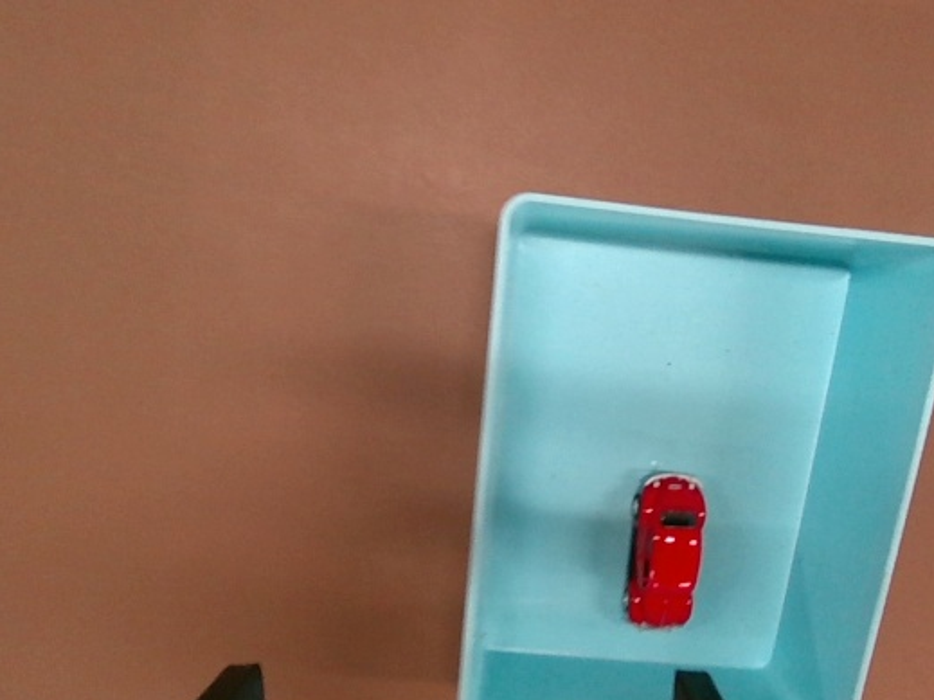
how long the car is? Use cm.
That's around 10.1 cm.

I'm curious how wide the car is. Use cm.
Maybe 4.4 cm.

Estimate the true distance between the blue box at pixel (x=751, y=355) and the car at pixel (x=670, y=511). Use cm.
Somewhere around 11.9 cm.

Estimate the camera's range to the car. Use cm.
It's roughly 44.6 cm from the lens.

